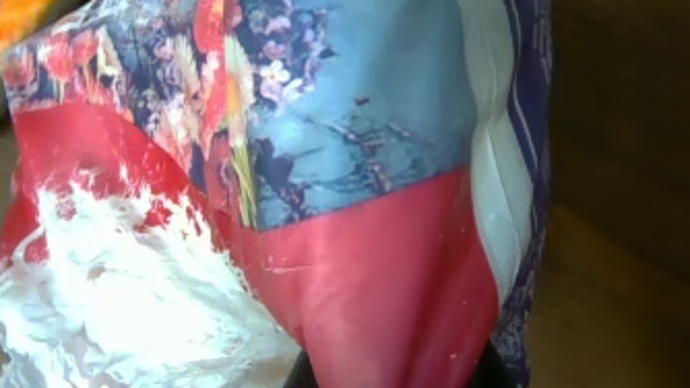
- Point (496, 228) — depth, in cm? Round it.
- 7 cm
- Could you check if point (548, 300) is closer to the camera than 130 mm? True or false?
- false
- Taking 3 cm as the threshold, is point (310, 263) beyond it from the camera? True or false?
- true
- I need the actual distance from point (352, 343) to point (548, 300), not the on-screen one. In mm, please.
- 189 mm
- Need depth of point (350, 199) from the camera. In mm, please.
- 63 mm
